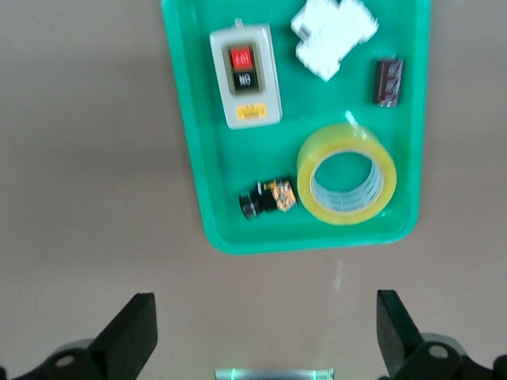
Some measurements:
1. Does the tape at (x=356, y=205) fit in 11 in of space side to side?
Yes.
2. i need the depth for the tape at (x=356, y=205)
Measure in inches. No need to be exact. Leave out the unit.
17
